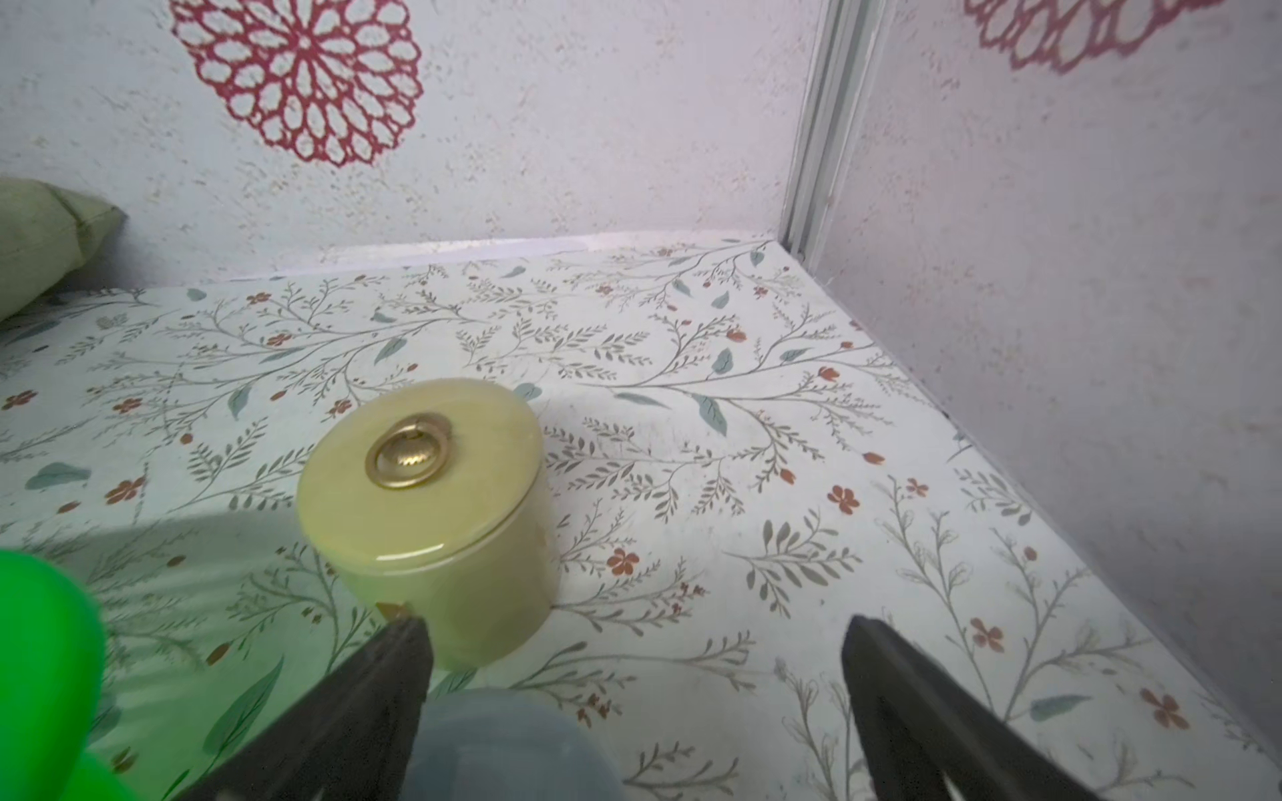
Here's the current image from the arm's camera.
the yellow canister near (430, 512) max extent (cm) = 11
